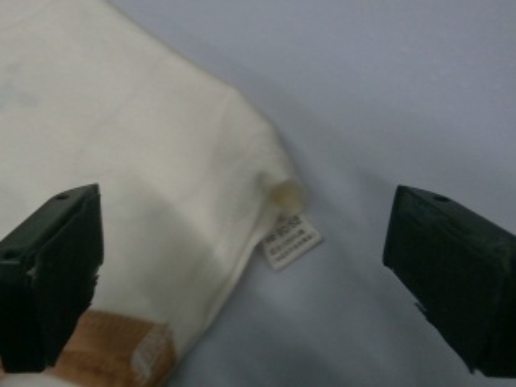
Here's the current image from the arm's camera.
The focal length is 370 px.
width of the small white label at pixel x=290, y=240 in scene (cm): 1.3
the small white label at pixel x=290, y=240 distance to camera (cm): 11.8
